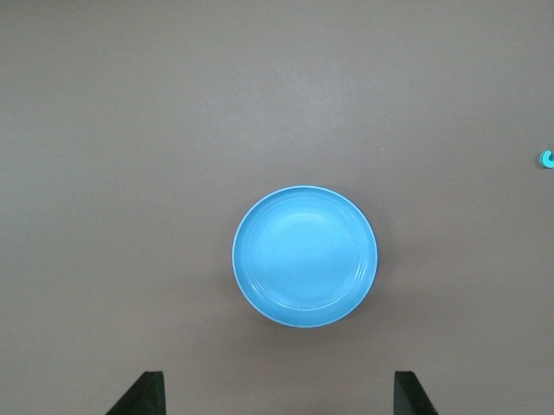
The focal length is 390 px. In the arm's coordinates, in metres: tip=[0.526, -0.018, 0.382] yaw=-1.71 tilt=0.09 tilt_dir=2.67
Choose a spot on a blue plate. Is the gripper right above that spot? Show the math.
Blue plate: pixel (305, 248)
Spot straight below the gripper: (305, 228)
Offset right in the picture ≈ -0.002 m
Offset up in the picture ≈ -0.030 m
Picture right, in the arm's axes = (cos(yaw), sin(yaw)) = (cos(-1.71), sin(-1.71)) = (-0.139, -0.990)
Picture up, in the arm's axes = (-sin(yaw), cos(yaw)) = (0.990, -0.139)
Move = offset right * picture right + offset up * picture up = -0.002 * (-0.139, -0.990) + (-0.030) * (0.990, -0.139) = (-0.029, 0.006) m
New position = tip + move = (0.526, -0.018) + (-0.029, 0.006) = (0.497, -0.012) m
Length of the move = sqrt((-0.029)^2 + 0.006^2) = 0.030 m
Lined up (within 0.02 m)? 0.030 >= 0.02, so no
